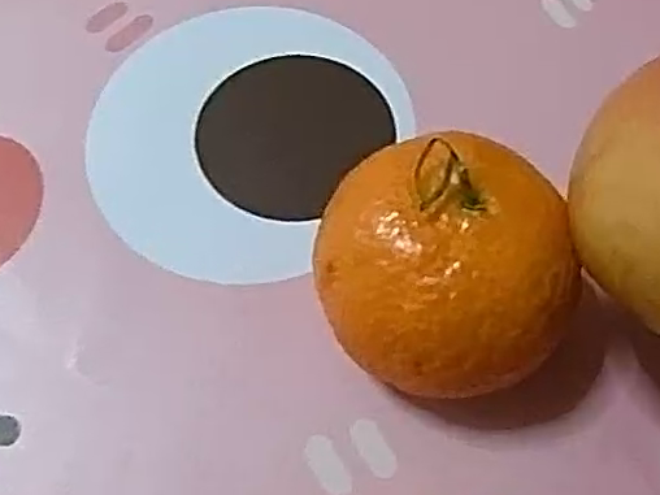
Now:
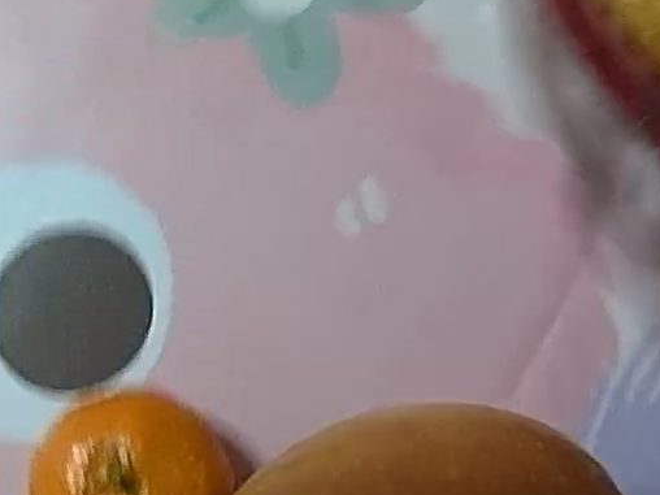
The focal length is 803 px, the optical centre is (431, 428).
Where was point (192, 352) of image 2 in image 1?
hidden
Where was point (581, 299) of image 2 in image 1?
out of view
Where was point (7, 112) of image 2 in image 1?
out of view
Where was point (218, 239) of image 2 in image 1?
[439, 43]
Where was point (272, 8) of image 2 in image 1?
out of view
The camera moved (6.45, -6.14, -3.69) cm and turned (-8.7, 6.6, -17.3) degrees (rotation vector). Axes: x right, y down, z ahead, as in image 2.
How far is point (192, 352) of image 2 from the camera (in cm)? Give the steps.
In image 1: hidden, so can't triangulate
Estimated depth ≈ 18.5 cm
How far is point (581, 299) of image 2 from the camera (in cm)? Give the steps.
In image 1: out of view, so can't triangulate
Estimated depth ≈ 21.8 cm
